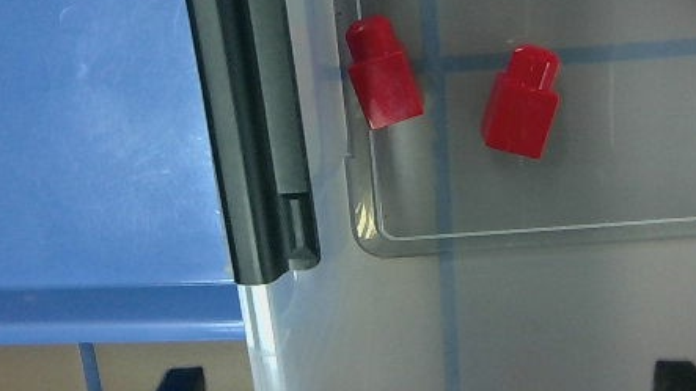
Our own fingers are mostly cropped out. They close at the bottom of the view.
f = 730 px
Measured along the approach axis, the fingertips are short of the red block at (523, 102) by 9.1 in.
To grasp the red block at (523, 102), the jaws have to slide right.
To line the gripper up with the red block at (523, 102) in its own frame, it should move 2.7 in right and 1.6 in up.
